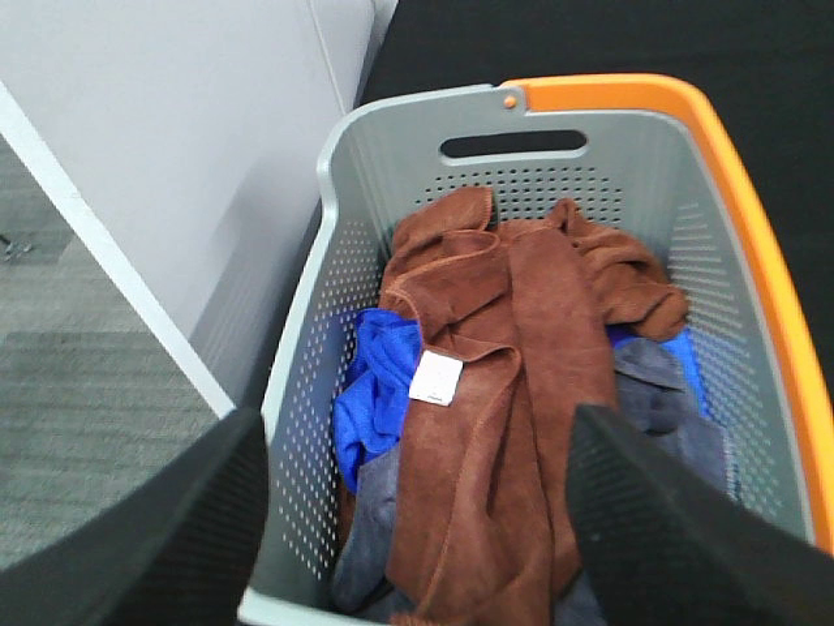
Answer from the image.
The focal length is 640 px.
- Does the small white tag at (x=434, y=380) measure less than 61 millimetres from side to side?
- Yes
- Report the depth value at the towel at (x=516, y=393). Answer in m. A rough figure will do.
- Approximately 0.40 metres.
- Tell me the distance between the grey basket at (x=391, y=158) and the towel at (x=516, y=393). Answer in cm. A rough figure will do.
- Roughly 22 centimetres in a straight line.
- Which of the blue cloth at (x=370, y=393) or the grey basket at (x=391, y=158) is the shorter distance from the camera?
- The blue cloth is in front.
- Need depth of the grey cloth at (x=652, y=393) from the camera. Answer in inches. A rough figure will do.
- 17 inches from the camera.
